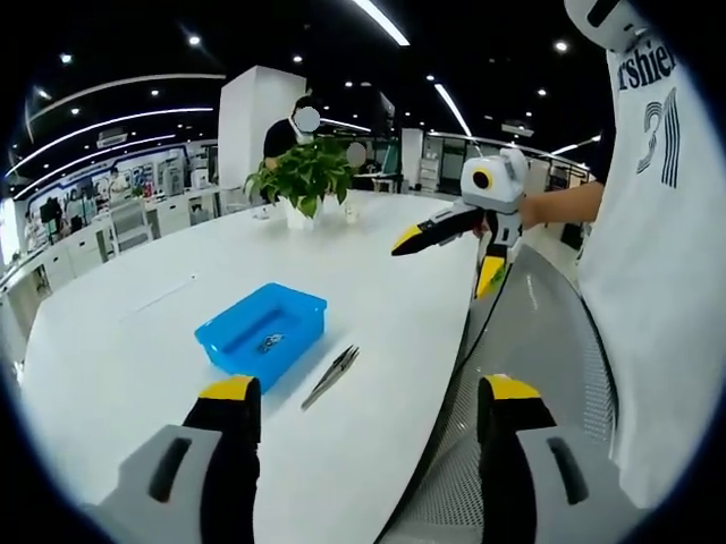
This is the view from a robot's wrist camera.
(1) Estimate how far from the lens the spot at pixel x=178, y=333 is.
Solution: Roughly 12.2 inches.
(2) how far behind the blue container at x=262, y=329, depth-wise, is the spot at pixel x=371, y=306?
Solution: Something like 3.2 inches.
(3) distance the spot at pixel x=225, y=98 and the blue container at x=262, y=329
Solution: Somewhere around 159.6 inches.
